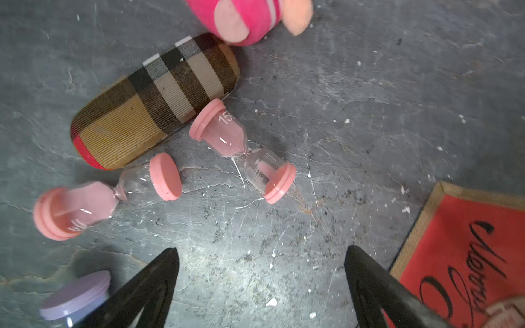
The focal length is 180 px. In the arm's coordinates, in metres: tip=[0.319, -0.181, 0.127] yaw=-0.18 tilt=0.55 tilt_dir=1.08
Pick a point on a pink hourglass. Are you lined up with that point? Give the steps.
Pink hourglass: at (270, 173)
Where the gripper would land: (244, 211)
Offset right in the image ≈ 0.024 m
Offset up in the image ≈ 0.040 m
Image right, in the arm's axes = (cos(yaw), sin(yaw)) = (cos(-0.18), sin(-0.18)) = (0.984, -0.179)
Image up, in the arm's axes = (-sin(yaw), cos(yaw)) = (0.179, 0.984)
Move = offset right * image right + offset up * image up = 0.024 * (0.984, -0.179) + 0.040 * (0.179, 0.984) = (0.031, 0.035) m
Goal = tip + move = (0.319, -0.181) + (0.031, 0.035) = (0.350, -0.146) m
Distance to move = sqrt(0.031^2 + 0.035^2) = 0.047 m
Lined up (within 0.02 m)? 0.047 >= 0.02, so no
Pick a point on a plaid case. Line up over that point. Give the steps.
Plaid case: at (145, 108)
Where the gripper would land: (244, 211)
Offset right in the image ≈ -0.088 m
Offset up in the image ≈ 0.093 m
Image right, in the arm's axes = (cos(yaw), sin(yaw)) = (cos(-0.18), sin(-0.18)) = (0.984, -0.179)
Image up, in the arm's axes = (-sin(yaw), cos(yaw)) = (0.179, 0.984)
Move = offset right * image right + offset up * image up = -0.088 * (0.984, -0.179) + 0.093 * (0.179, 0.984) = (-0.070, 0.107) m
Goal = tip + move = (0.319, -0.181) + (-0.070, 0.107) = (0.249, -0.074) m
Distance to move = sqrt((-0.070)^2 + 0.107^2) = 0.128 m
Lined up before moving (within 0.02 m)? 0.128 >= 0.02, so no
